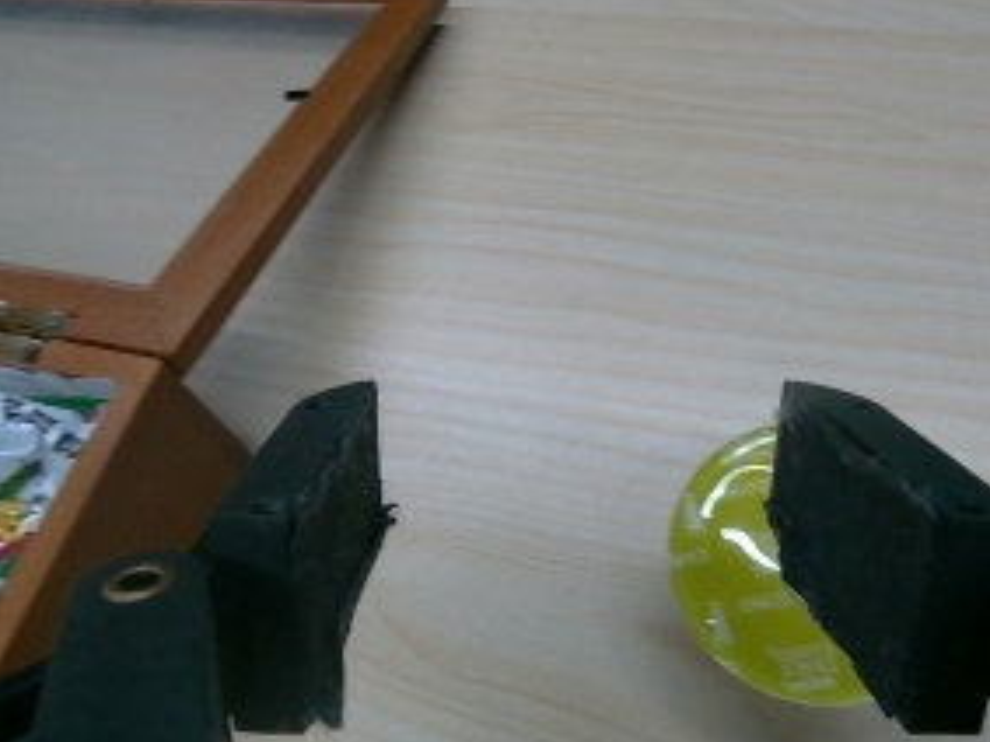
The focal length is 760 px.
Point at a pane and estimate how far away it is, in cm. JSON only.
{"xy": [26, 131], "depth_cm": 29.2}
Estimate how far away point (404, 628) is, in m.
0.180
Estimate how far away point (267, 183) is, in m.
0.206
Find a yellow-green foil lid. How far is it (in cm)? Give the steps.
Position in the image: (753, 624)
Edge pixels: (707, 463), (792, 701)
Apparent size = √((792 - 707)² + (701 - 463)²) = 253 px
Actual size ≈ 4.4 cm
Depth = focal length × actual size / apparent size = 760 × 4.4 / 253 = 13.2 cm
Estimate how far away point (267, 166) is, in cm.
21.1
